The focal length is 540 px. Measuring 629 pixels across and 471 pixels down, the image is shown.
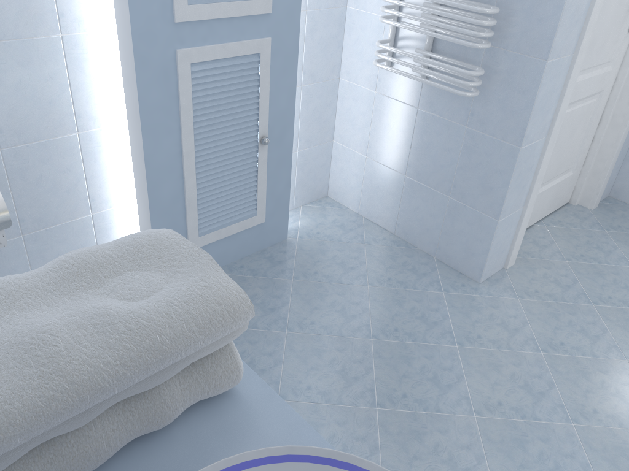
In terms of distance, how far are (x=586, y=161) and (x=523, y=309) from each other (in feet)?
3.95

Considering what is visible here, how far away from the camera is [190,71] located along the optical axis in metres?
1.87

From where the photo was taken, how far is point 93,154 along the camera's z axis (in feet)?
6.52

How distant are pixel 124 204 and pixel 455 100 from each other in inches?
55.7

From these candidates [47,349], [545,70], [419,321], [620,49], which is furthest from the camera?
[620,49]

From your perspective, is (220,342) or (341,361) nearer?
(220,342)

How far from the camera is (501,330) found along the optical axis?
87.1 inches

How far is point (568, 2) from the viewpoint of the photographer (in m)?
1.84

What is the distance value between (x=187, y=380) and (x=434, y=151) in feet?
6.53

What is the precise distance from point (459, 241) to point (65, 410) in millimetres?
2178

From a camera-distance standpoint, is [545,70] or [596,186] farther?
[596,186]

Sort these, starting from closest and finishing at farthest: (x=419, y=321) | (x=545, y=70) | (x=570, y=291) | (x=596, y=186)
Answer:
(x=545, y=70) < (x=419, y=321) < (x=570, y=291) < (x=596, y=186)

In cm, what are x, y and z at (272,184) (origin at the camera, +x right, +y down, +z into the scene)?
(-19, -23, 242)

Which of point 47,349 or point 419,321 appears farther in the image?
point 419,321

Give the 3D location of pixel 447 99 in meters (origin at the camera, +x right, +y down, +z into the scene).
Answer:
(0.56, -0.57, 2.28)

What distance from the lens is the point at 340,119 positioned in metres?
2.79

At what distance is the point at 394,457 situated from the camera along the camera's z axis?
5.51 feet

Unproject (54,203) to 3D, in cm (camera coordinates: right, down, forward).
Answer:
(-94, -12, 197)

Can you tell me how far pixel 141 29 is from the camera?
66.9 inches

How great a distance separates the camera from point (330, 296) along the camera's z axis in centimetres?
231

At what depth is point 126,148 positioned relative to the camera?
6.79 ft

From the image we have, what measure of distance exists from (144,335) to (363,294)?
1833 millimetres

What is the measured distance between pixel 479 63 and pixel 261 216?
111cm
